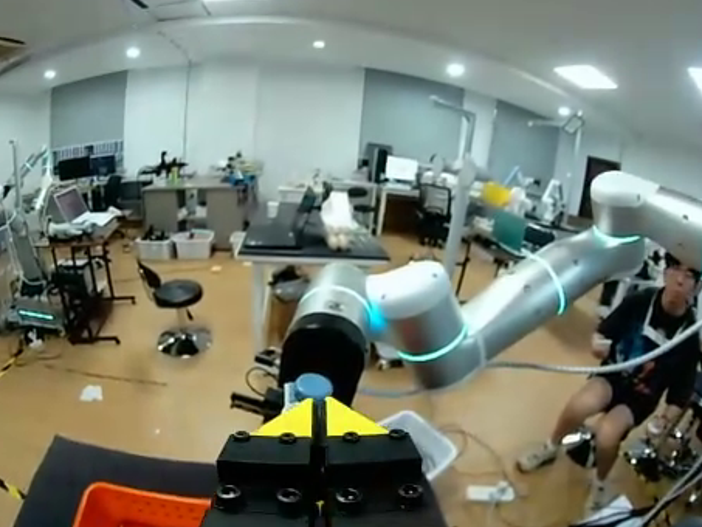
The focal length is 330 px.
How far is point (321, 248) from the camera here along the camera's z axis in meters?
1.535

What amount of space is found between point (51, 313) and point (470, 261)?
14.847 ft

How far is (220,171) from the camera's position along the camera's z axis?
3.656 m

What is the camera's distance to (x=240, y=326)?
2.173 metres

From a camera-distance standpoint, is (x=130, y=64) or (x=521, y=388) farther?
(x=130, y=64)

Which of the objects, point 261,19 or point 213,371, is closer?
point 213,371

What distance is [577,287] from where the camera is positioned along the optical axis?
42.2 cm

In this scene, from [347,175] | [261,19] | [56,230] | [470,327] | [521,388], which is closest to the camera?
[470,327]

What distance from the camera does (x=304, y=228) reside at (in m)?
1.824

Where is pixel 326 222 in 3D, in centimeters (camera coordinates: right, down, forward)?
(-14.0, -23.6, 188.3)

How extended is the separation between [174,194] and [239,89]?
6.391 feet

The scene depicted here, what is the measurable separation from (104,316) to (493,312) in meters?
2.569

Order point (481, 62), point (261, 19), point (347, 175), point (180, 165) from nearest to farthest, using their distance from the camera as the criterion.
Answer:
1. point (261, 19)
2. point (481, 62)
3. point (180, 165)
4. point (347, 175)

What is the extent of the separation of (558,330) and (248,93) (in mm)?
4722

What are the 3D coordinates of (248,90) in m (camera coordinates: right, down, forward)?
(-1.367, -2.447, 4.003)

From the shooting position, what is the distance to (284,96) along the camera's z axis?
14.029ft

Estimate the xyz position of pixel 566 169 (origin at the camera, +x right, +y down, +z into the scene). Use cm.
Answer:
(421.1, -183.4, 521.3)

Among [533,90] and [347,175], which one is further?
[347,175]

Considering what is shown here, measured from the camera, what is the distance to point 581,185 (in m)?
5.124

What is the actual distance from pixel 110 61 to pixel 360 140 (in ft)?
12.838

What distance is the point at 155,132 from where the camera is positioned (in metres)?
4.094

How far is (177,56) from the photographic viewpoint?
340.4 centimetres

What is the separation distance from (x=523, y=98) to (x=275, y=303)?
4914mm
